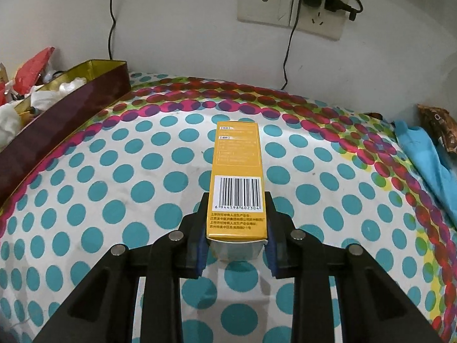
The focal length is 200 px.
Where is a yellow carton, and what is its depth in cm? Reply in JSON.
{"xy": [236, 209], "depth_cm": 9.2}
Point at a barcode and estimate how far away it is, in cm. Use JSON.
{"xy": [236, 194], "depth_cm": 9.9}
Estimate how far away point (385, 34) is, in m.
0.21
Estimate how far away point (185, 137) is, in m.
0.22
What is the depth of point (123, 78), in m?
0.28
